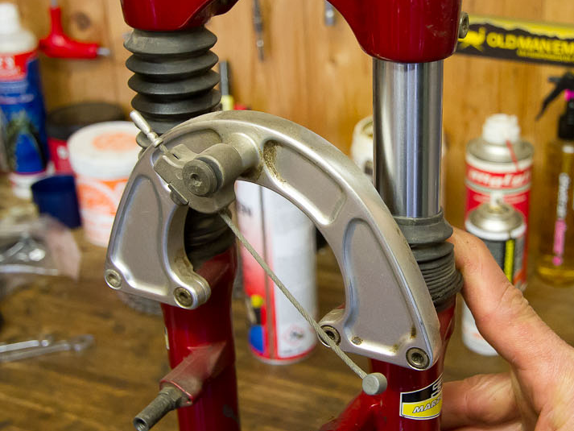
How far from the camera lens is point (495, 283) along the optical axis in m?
0.54

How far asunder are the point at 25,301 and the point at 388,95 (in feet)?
2.48

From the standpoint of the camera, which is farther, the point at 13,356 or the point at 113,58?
the point at 113,58

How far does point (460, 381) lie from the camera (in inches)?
26.1

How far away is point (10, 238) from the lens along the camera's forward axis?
1.17 m

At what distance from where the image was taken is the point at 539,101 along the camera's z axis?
1.01m

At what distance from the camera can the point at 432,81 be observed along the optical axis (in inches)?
17.2

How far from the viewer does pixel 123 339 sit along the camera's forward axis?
1001mm

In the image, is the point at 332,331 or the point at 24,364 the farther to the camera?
the point at 24,364

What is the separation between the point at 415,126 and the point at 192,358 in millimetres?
217

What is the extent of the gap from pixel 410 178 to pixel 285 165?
67 mm

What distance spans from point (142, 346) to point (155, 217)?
1.69ft

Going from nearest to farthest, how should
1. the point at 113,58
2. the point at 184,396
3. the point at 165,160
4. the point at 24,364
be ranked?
the point at 165,160, the point at 184,396, the point at 24,364, the point at 113,58

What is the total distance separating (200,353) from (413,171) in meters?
0.19

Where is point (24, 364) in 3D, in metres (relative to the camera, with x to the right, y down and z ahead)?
(-0.28, 0.16, 0.97)

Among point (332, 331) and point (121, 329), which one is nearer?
point (332, 331)

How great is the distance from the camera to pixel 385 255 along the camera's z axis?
43cm

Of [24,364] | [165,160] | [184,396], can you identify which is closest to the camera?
[165,160]

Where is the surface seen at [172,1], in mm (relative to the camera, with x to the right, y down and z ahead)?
(-64, -122, 492)

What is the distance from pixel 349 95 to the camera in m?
1.13

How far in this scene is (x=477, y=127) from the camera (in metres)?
1.06

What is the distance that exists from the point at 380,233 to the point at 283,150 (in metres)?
0.07

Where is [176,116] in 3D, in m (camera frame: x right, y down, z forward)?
(-0.06, -0.06, 0.52)
